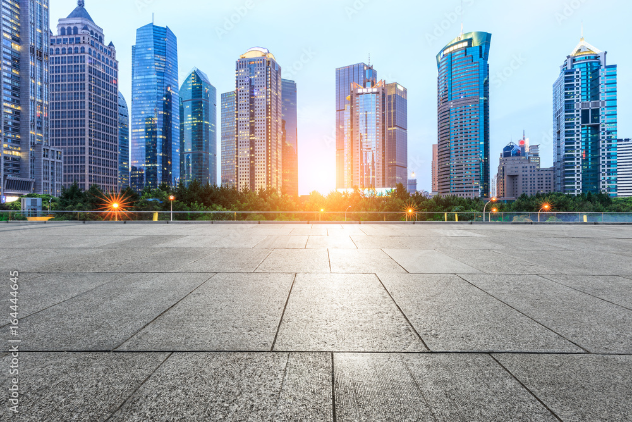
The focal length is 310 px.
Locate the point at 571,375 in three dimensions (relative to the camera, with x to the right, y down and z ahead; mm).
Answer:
(2300, 1479, 2773)

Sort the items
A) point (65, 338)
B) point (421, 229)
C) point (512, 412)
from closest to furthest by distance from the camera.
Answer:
1. point (512, 412)
2. point (65, 338)
3. point (421, 229)

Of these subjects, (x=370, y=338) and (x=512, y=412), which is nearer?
(x=512, y=412)

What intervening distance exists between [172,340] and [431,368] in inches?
109

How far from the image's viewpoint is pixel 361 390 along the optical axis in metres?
2.57

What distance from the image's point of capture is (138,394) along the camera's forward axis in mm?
2502

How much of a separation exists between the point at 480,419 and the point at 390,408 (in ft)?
2.05

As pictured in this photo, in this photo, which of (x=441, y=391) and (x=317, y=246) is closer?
(x=441, y=391)

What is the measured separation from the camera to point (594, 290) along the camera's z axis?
5527mm

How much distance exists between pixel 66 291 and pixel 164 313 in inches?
96.5

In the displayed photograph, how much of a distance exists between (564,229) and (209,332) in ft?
74.3

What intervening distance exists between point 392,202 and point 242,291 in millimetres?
42155

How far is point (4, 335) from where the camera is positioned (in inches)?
143

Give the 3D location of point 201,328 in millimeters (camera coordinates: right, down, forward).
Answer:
(-1410, 1445, 3789)

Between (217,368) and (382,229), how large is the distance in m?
17.0

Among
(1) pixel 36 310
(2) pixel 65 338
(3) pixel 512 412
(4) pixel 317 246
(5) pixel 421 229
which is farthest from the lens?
(5) pixel 421 229

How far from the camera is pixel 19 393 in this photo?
2.53 metres

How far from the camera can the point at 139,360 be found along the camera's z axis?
3037mm

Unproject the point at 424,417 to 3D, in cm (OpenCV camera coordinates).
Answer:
(78, 149, 221)

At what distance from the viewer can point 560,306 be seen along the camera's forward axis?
15.2ft

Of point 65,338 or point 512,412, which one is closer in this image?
point 512,412

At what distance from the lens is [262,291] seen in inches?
213

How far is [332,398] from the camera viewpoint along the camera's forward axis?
246cm
